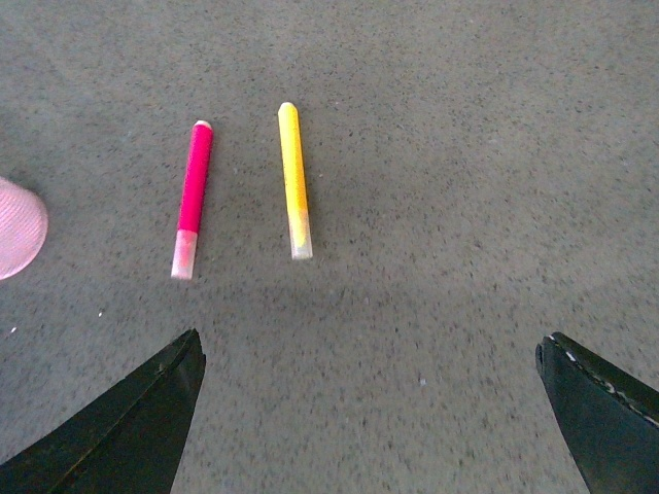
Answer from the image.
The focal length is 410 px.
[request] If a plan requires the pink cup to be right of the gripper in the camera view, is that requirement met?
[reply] no
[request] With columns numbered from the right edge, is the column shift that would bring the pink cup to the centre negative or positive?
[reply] negative
